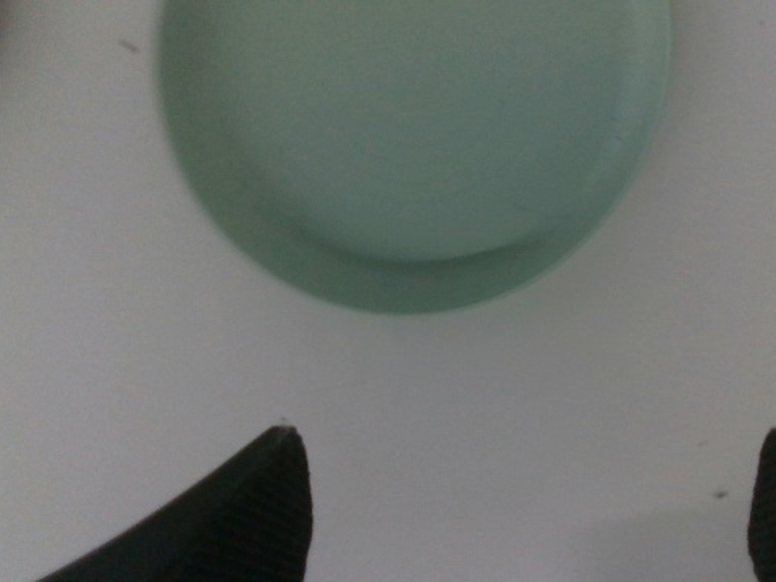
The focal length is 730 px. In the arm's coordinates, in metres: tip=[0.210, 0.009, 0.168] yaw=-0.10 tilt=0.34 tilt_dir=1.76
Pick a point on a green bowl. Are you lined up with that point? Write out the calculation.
Green bowl: pixel (413, 134)
Going straight down, the gripper lands at: (548, 368)
Error right in the image ≈ -0.051 m
Error up in the image ≈ 0.088 m
Image right, in the arm's axes = (cos(yaw), sin(yaw)) = (cos(-0.10), sin(-0.10)) = (0.995, -0.100)
Image up, in the arm's axes = (-sin(yaw), cos(yaw)) = (0.100, 0.995)
Move = error right × image right + error up × image up = -0.051 × (0.995, -0.100) + 0.088 × (0.100, 0.995) = (-0.042, 0.093) m
Target = tip + move = (0.210, 0.009) + (-0.042, 0.093) = (0.168, 0.102) m
Length of the move = √((-0.042)² + 0.093²) = 0.102 m
Lined up (within 0.02 m)? 0.102 ≥ 0.02, so no
